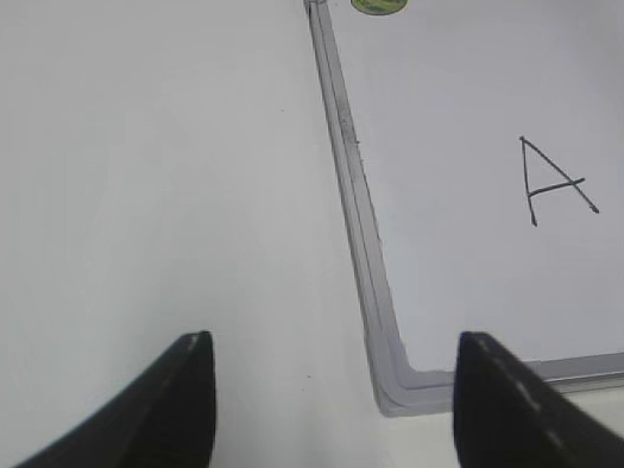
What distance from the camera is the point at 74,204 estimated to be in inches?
17.23

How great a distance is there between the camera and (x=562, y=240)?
1.308 ft

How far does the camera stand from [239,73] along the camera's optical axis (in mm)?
518

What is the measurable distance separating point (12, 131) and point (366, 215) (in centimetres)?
30.4

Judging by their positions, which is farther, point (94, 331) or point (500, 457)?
point (94, 331)

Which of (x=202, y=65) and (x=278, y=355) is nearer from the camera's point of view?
(x=278, y=355)

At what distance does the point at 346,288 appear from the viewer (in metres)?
0.386

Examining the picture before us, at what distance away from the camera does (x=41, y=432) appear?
34.0cm

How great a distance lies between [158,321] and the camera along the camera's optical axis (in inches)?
14.90

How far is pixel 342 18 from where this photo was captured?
55.5 cm

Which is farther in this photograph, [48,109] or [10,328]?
[48,109]

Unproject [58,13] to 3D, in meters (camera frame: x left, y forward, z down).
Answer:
(0.252, 0.582, -0.219)

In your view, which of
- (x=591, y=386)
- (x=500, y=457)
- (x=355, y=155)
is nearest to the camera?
(x=500, y=457)

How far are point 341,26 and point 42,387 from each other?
0.393 m

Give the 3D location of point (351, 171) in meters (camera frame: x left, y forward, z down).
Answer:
(-0.030, 0.443, -0.048)

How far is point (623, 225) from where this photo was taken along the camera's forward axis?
404 millimetres

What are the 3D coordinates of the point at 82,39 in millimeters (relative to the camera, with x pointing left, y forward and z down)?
(218, 556, -185)

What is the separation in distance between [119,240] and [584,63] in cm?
40.8

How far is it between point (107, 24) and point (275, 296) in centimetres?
35.3

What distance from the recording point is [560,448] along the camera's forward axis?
0.077m

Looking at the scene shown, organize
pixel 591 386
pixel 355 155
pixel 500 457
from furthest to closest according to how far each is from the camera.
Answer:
pixel 355 155 > pixel 591 386 > pixel 500 457

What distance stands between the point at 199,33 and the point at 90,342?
318 millimetres

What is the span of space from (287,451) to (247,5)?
43.1cm
